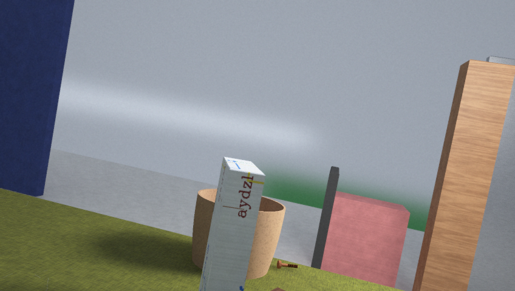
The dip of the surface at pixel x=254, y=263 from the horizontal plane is 82 degrees.
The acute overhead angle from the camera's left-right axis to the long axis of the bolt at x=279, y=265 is 12 degrees.
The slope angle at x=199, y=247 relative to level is 83 degrees.
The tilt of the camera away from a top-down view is 87 degrees.
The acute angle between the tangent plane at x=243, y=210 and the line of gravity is 0 degrees.
